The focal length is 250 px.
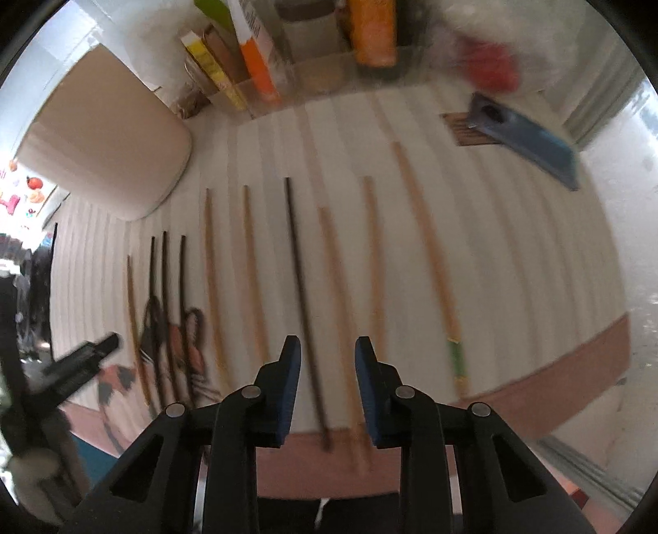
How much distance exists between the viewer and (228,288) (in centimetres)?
20.6

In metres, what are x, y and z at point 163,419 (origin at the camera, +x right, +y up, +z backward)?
(-0.052, -0.044, -0.055)

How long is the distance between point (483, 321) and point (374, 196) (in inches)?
5.31

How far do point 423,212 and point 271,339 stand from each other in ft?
0.524

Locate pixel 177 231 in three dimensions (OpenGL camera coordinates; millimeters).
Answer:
(-162, 47, -222)

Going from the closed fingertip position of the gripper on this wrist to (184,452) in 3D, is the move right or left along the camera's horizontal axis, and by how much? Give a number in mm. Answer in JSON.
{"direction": "left", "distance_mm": 42}

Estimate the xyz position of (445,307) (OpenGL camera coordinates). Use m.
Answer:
(0.085, -0.023, -0.178)

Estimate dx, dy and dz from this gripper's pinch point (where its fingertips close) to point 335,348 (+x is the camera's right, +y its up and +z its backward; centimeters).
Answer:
(0.1, -1.8, -5.7)

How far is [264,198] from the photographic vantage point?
0.695 ft

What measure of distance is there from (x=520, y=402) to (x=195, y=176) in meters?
0.389

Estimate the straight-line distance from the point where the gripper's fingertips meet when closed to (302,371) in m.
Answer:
0.075

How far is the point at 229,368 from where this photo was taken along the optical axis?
0.644 ft

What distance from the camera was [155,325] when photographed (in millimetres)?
213

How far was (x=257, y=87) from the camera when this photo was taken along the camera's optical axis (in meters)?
0.191

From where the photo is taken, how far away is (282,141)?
21.8cm

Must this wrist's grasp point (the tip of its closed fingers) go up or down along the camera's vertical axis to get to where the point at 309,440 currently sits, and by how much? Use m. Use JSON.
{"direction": "down", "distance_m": 0.103}

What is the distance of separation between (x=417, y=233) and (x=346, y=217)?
0.058 metres

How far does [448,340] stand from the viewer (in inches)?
6.86

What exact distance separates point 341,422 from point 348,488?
7.8cm

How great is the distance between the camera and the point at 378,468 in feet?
0.555

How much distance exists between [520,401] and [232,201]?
0.322 m

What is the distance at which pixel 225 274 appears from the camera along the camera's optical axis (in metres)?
0.208
